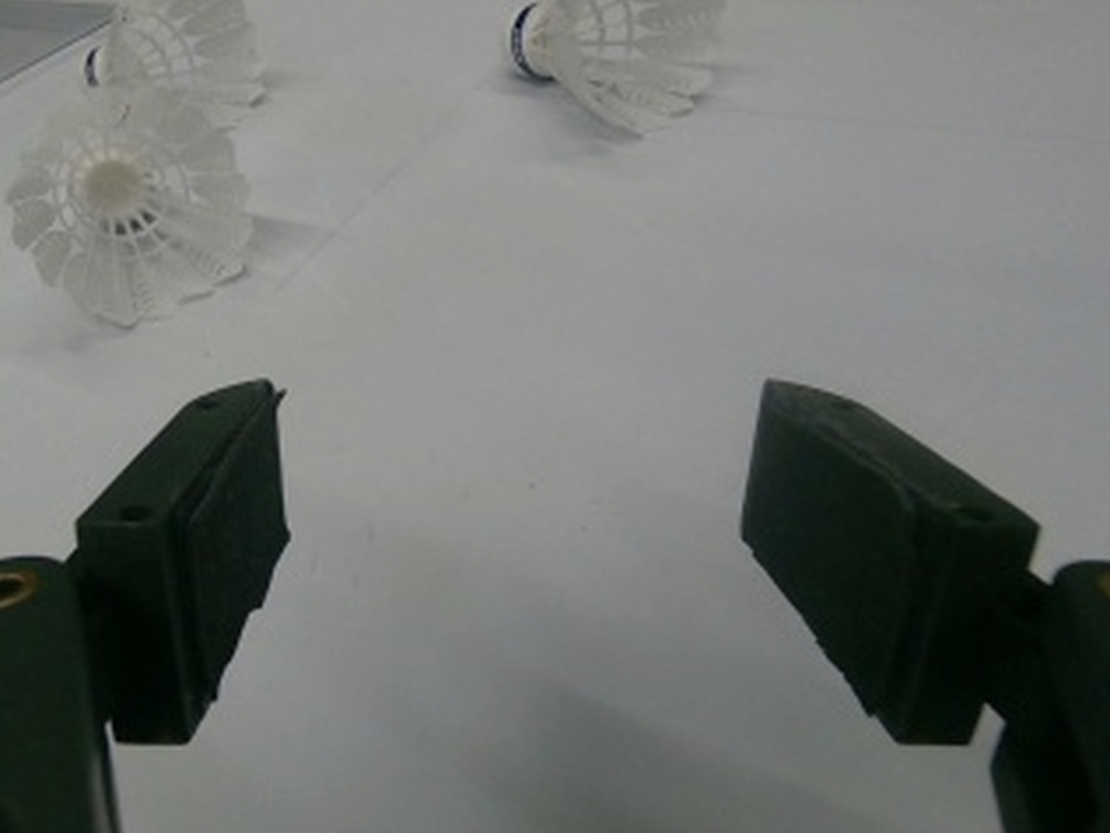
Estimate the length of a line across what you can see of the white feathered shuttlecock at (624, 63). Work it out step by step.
Actual span ≈ 6.8 cm
Edges: (516, 63), (705, 63)
Apparent span = 705 - 516 = 189 px
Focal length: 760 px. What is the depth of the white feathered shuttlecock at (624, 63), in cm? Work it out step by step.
Distance from the camera = focal length · actual span / apparent span = 760 · 6.8 / 189 = 27.3 cm
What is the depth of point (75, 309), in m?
0.231
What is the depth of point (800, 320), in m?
0.188
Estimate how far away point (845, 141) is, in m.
0.241
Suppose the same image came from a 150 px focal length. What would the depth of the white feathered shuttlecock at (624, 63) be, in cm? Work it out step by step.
Distance from the camera = focal length · actual span / apparent span = 150 · 6.8 / 189 = 5.4 cm
